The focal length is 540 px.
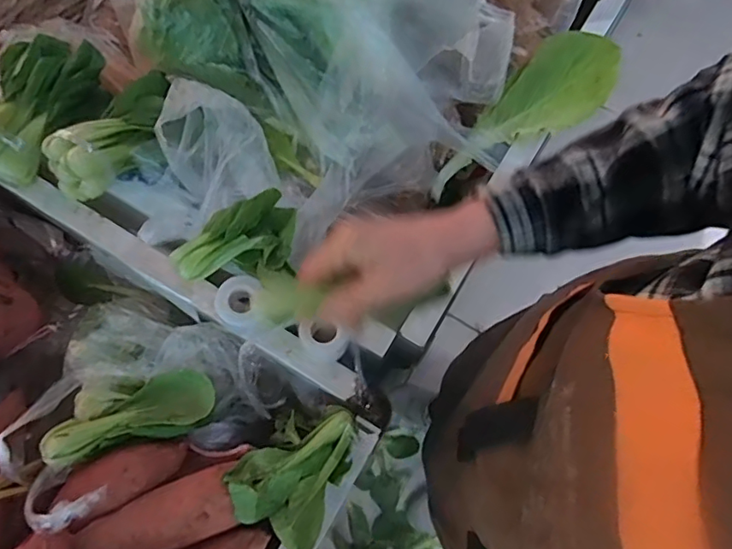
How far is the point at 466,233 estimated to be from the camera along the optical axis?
36.3cm

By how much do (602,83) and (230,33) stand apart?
0.404m

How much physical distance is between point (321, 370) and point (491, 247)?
0.246 metres

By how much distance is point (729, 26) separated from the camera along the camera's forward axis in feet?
6.085

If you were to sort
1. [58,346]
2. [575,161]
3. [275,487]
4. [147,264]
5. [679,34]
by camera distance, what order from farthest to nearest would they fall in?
[679,34] → [58,346] → [147,264] → [275,487] → [575,161]

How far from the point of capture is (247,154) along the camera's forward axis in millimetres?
560

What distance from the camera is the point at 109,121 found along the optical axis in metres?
0.553

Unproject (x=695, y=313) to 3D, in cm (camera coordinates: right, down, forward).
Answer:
(13.2, 1.6, 22.8)

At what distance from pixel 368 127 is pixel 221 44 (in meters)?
0.189

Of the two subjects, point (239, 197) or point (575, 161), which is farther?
point (239, 197)

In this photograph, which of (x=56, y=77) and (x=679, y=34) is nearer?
(x=56, y=77)

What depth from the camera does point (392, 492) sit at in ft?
4.302

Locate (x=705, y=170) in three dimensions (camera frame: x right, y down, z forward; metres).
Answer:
(0.204, -0.063, 0.344)

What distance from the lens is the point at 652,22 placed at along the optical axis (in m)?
1.831

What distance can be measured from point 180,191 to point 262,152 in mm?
110

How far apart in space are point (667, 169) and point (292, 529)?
0.409 metres

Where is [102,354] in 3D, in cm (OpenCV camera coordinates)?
(-28.7, 8.7, 56.1)

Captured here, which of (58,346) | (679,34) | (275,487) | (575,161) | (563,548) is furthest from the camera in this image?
(679,34)

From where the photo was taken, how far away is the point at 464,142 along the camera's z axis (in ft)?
2.019

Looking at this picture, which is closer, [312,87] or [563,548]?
[563,548]

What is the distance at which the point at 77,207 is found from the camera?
1.900 feet

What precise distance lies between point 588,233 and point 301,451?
0.305 metres

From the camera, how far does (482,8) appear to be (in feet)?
2.047
